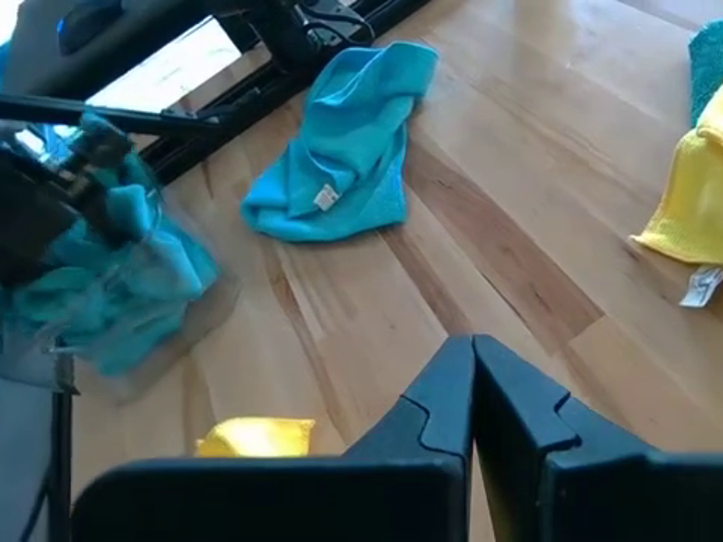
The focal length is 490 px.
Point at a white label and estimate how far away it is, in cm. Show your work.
Location: (710, 276)
Edge pixels: (687, 306), (715, 266)
Apparent span = √((715 − 687)² + (306 − 266)²) = 49 px
True span ≈ 2.9 cm
Depth = focal length × true span / apparent span = 490 × 2.9 / 49 = 29.0 cm
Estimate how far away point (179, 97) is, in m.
0.69
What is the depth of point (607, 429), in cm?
6.5
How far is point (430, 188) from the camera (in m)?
0.42
